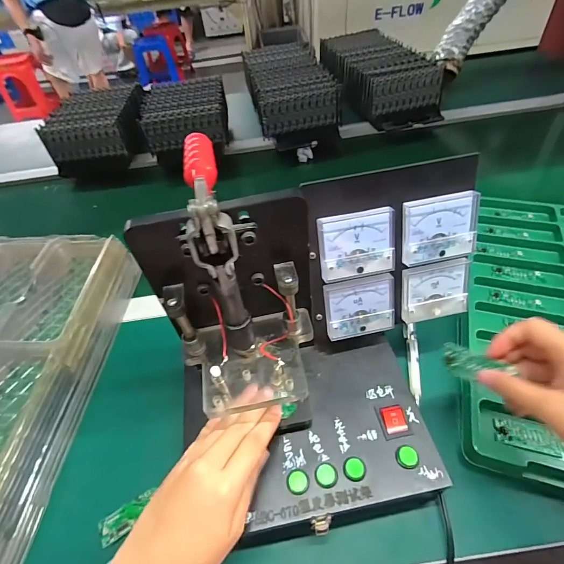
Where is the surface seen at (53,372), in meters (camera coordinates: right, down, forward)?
(-0.244, 0.096, 0.370)

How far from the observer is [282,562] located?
0.31 metres

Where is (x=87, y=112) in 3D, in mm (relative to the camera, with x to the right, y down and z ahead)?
(-410, -358, 732)

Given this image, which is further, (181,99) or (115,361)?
(181,99)

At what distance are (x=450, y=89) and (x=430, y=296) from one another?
0.98 metres

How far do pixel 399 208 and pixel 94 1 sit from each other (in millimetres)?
2765

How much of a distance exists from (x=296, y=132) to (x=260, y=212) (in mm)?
576

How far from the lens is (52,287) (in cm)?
46.3

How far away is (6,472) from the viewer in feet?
1.01

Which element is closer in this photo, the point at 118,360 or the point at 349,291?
the point at 349,291

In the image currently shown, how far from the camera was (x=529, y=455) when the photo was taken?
30.6cm

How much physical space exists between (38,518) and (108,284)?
0.834ft

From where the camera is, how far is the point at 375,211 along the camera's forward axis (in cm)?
29.7

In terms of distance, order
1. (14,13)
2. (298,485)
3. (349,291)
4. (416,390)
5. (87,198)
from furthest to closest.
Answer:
(14,13) > (87,198) > (416,390) > (349,291) > (298,485)

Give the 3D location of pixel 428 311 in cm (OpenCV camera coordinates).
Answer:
(14.6, 3.0, 34.5)

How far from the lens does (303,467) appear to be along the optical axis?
29.1 cm

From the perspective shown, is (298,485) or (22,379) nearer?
(298,485)

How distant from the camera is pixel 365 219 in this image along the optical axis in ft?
0.97

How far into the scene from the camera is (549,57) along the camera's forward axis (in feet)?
2.98

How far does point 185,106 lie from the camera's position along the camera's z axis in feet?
2.36

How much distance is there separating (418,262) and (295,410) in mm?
172

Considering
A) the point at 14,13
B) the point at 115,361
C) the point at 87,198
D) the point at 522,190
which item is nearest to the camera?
the point at 115,361

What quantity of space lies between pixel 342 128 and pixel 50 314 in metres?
0.65
